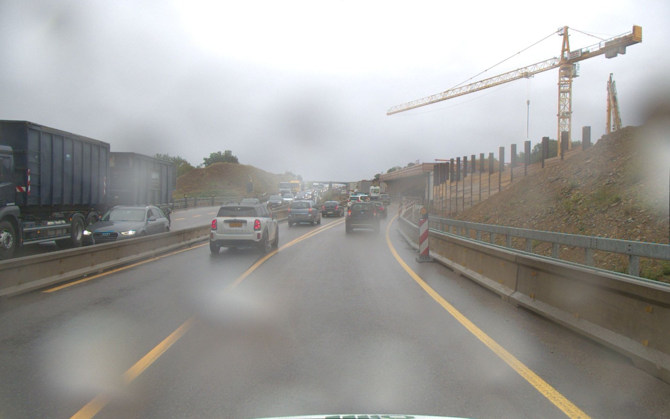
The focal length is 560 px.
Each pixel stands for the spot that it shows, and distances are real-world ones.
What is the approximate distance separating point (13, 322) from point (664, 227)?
13.6 metres

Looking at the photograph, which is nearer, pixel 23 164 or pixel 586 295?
pixel 586 295

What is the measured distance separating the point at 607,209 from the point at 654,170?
255cm

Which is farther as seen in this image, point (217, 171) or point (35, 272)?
point (217, 171)

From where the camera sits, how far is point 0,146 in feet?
56.5

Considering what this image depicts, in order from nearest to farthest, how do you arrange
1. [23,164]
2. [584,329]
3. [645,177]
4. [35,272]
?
[584,329], [35,272], [23,164], [645,177]

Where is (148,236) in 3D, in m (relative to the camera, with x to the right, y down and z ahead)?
(-5.61, 0.84, 16.49)

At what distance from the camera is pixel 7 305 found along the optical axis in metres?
8.79

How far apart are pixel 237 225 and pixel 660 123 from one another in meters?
17.6

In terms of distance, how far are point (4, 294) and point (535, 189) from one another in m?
23.6

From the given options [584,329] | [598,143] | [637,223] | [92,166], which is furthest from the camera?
[598,143]

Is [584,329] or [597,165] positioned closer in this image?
[584,329]

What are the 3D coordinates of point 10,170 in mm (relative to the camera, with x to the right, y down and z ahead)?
(-9854, -1005, 16811)

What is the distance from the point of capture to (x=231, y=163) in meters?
17.1

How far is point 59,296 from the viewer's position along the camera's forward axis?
10245 mm

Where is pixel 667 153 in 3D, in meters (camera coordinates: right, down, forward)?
(10.99, -1.68, 18.96)

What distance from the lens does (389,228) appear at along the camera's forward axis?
652 inches

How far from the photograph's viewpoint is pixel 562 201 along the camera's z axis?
21829 mm

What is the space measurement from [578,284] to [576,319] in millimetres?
463

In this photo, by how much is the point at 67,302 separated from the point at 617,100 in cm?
6513

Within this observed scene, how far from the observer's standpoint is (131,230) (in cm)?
1789

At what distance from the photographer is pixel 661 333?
5.56m

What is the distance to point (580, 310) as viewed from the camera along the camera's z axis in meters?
7.17
